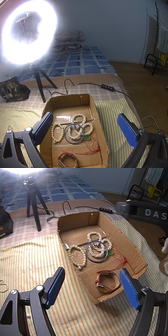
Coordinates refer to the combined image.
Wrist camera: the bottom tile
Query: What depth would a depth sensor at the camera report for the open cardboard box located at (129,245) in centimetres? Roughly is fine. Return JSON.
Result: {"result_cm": 26}
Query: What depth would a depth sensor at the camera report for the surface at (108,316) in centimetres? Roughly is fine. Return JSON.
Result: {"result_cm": 19}
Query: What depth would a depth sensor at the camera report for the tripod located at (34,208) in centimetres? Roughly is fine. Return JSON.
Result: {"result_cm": 28}
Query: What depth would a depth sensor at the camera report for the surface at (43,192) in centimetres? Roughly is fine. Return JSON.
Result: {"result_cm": 59}
